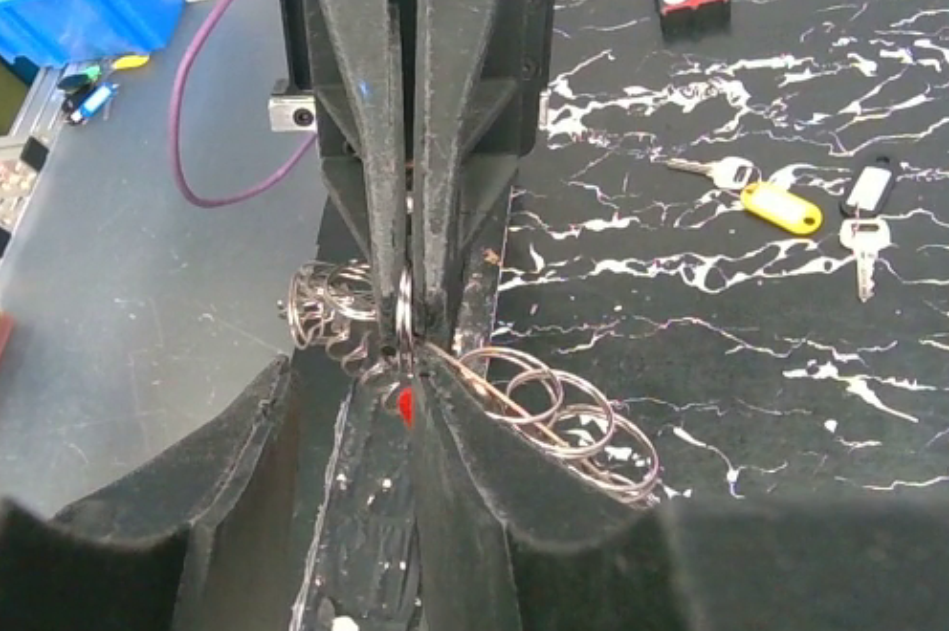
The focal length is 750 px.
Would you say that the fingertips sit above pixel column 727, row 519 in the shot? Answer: yes
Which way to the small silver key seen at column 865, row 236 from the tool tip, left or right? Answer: right
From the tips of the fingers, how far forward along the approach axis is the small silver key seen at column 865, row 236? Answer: ~220 millimeters
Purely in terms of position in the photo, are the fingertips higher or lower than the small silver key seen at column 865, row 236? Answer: lower
